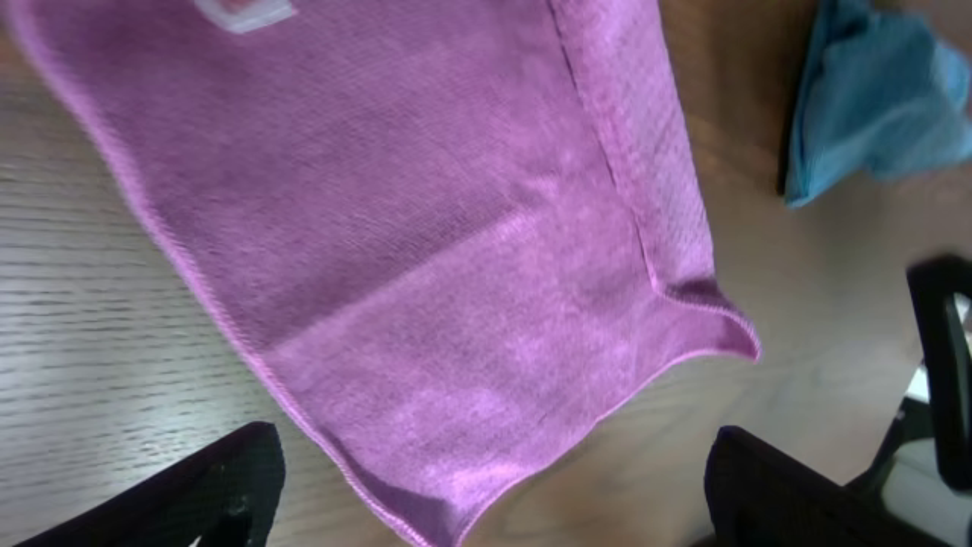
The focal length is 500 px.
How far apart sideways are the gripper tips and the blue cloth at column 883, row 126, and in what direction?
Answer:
23.7 cm to the right
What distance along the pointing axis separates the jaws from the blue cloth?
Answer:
23.4 cm
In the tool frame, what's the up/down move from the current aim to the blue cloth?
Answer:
2.3 cm up
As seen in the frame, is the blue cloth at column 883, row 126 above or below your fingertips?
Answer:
above
